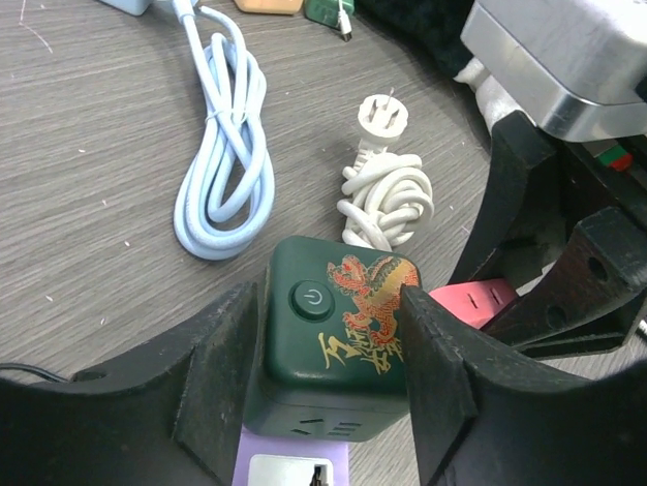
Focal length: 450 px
Is pulling the pink plug to the right in the photo a way to move it away from the purple power strip? Yes
If you traced a finger across the picture starting from its right side, would it hit the dark green cube socket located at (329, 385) after the pink plug? Yes
If this image were a map with north pointing up, which of the dark green cube socket or the pink plug would lie further north? The pink plug
